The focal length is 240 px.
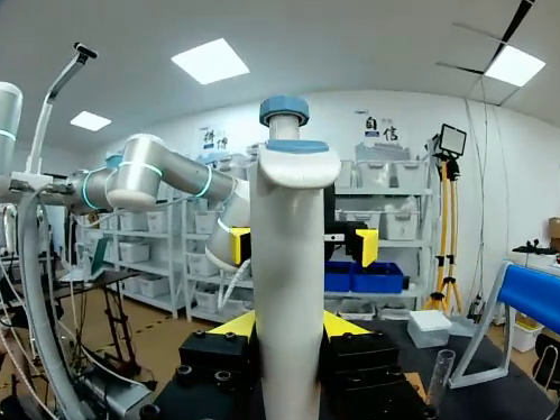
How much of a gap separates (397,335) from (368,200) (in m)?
1.73

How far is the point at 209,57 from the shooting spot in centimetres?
183.7

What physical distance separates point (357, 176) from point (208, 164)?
5.959ft

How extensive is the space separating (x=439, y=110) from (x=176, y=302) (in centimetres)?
373.4

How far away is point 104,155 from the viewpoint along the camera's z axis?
145.35 inches

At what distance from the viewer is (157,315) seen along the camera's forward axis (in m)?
2.30

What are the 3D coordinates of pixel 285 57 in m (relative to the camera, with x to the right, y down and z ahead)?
(0.036, -1.465, 1.940)

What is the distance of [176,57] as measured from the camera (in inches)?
69.04

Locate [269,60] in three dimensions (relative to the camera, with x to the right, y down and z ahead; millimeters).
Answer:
(-114, -1470, 1987)

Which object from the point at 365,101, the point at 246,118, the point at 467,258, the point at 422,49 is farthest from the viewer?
the point at 246,118

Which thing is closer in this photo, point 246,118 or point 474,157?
point 474,157

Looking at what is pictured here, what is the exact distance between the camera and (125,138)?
11.610 ft

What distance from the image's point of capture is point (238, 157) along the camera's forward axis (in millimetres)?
2200

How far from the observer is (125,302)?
2518 mm

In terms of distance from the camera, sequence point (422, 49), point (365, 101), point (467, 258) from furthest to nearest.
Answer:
point (365, 101) → point (467, 258) → point (422, 49)

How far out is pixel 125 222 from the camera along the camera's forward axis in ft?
8.82

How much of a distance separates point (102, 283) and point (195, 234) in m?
1.29

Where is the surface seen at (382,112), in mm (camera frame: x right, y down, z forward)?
(1113, -1098, 2302)

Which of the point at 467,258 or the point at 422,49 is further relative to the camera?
the point at 467,258

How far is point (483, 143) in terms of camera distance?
1.91 m

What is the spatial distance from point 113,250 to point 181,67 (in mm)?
2603

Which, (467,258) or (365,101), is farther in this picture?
(365,101)

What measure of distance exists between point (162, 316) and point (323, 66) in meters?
3.21
